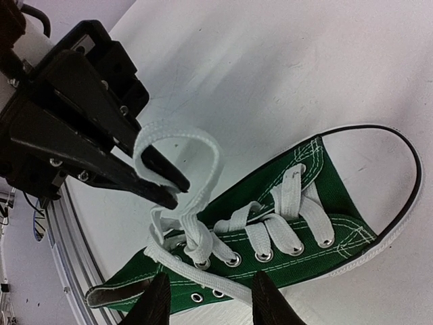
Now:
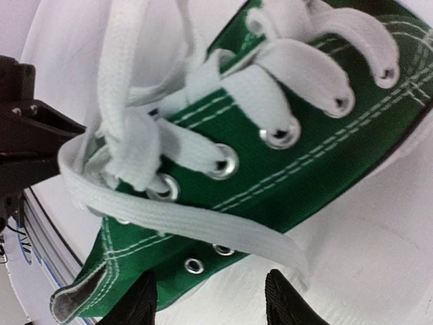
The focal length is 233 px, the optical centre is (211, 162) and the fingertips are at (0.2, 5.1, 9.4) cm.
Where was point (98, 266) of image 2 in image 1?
[136, 280]
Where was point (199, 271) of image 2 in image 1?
[198, 301]
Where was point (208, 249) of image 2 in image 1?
[211, 290]
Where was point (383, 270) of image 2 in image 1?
out of view
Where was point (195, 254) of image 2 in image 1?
[201, 293]
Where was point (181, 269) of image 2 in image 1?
[188, 297]
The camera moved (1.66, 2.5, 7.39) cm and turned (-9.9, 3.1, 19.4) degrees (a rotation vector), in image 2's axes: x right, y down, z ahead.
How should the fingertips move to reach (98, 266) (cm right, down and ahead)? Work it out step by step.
Match in image 1: (136, 280)
Lens distortion: too large to triangulate
Depth by eye ~ 8.1 cm
Right of the camera ~ -4.6 cm
Down from the camera ~ 4.2 cm
From the fingertips = (right, down, depth) - fingertips = (-4.6, 4.2, 8.1) - (0.2, 5.1, 9.4) = (-4.8, -0.9, -1.3) cm
Would the fingertips close on that exact spot? maybe
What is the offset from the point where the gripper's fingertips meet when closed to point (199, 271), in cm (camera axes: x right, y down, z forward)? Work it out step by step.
Match in image 1: (198, 301)
Lens distortion: too large to triangulate
Depth by eye ~ 8.4 cm
Right of the camera ~ -0.5 cm
Down from the camera ~ 4.2 cm
From the fingertips = (right, down, depth) - fingertips = (-0.5, 4.2, 8.4) - (0.2, 5.1, 9.4) = (-0.7, -0.9, -1.0) cm
Would the fingertips close on that exact spot? maybe
